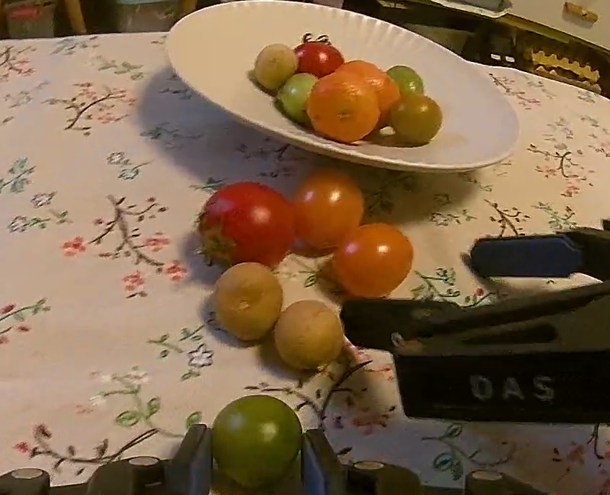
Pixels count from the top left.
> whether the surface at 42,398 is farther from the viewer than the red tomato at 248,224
no
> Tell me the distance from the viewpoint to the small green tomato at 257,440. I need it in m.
Its depth is about 0.137 m.
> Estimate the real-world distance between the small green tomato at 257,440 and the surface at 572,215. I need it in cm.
Looks like 25.8 cm.
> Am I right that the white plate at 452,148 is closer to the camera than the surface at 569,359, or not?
no
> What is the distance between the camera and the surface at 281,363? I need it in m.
0.191 m from the camera.
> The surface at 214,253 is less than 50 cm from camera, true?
yes
